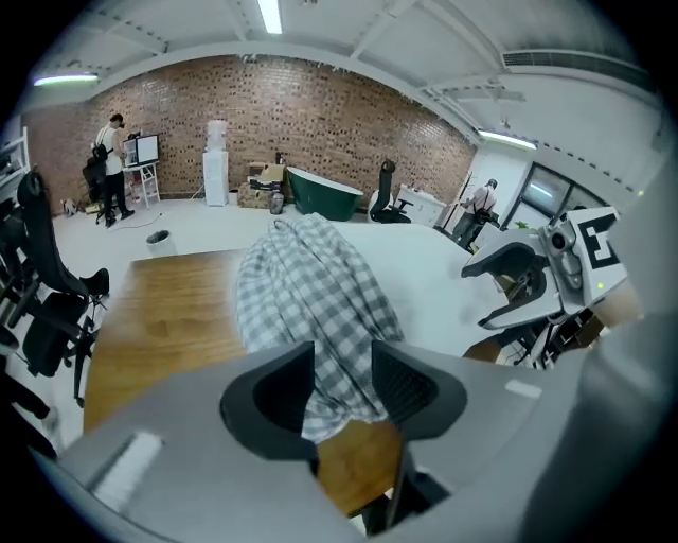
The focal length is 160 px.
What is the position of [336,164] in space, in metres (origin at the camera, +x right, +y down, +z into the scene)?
(-0.147, -1.823, 2.598)

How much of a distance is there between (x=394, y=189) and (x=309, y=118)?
2.172 metres

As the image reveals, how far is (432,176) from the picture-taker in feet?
10.837

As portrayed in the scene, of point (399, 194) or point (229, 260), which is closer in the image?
point (229, 260)

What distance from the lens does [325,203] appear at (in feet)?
7.704

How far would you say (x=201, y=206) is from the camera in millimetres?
1924

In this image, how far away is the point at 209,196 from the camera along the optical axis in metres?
1.899

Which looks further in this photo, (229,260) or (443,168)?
(443,168)

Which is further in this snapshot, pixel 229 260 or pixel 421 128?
pixel 421 128

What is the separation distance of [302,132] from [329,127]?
1.506ft

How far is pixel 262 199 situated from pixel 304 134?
1276 millimetres

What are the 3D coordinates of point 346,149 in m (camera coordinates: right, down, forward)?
(0.041, -2.075, 2.466)

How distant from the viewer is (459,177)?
3521mm

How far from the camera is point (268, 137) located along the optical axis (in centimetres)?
198.3

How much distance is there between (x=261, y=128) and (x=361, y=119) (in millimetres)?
1668

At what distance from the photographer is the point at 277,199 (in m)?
2.187

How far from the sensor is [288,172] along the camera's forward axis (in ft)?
6.892

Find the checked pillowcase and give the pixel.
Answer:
[307, 277]
